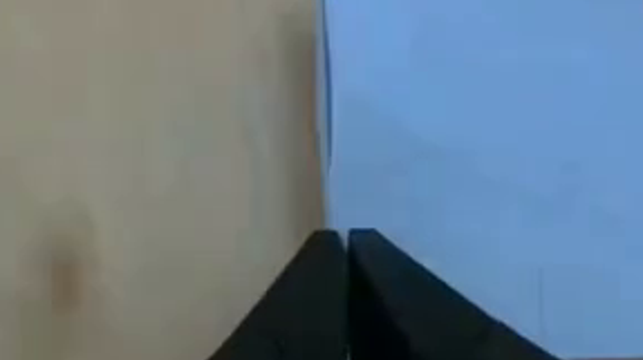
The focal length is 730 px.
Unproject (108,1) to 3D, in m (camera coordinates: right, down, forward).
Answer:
(-0.043, -0.036, 0.141)

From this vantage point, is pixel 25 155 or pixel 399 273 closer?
pixel 399 273

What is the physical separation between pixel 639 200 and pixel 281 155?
0.070 meters

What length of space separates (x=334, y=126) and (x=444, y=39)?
29mm

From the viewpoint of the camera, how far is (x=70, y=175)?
131 mm

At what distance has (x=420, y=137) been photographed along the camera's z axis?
137 mm

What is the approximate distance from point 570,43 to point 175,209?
0.280ft

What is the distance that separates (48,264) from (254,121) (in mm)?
46

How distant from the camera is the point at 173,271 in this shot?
0.129 metres

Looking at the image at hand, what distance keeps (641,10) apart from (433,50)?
49mm

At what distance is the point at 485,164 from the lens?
13.9 cm

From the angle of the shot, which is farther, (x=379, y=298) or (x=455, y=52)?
(x=455, y=52)

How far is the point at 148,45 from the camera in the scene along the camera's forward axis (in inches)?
5.52

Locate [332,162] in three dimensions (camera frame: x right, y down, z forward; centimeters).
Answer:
(0.2, -0.3, 13.2)

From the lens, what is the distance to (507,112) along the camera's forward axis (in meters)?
0.142

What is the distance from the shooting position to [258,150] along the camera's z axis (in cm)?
13.8

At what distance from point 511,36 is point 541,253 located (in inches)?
1.69

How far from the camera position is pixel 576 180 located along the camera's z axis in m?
0.142

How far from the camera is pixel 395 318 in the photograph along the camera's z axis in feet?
0.254

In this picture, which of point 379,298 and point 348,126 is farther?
point 348,126

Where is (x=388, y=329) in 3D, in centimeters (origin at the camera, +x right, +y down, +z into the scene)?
(0.7, 1.6, 7.9)
